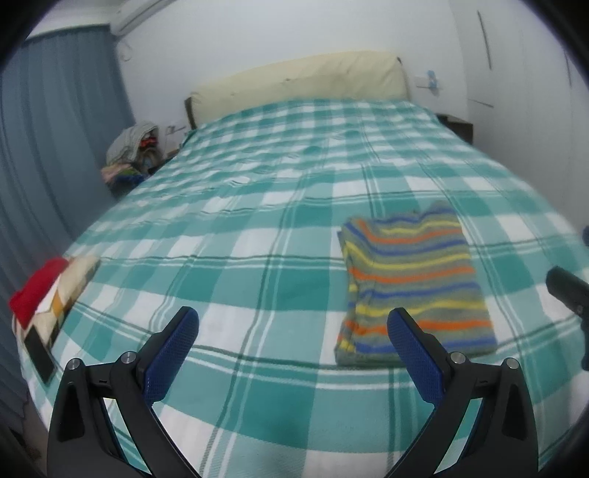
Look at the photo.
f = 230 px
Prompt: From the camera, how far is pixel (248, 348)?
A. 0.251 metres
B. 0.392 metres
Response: A

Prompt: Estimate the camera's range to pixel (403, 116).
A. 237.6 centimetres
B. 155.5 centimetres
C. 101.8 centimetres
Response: C

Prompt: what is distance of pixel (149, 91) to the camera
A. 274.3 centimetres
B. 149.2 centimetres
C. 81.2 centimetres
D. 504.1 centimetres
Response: B

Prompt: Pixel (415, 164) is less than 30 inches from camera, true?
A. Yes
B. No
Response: A

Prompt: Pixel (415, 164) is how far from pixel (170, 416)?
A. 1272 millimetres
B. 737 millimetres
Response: B

